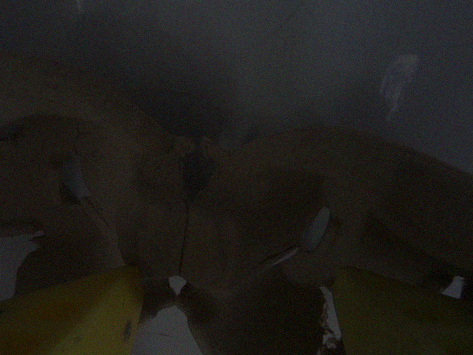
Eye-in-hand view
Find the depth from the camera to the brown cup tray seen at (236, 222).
approx. 0.086 m
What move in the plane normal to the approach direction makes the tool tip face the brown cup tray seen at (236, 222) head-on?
left 0.001 m, up 0.022 m
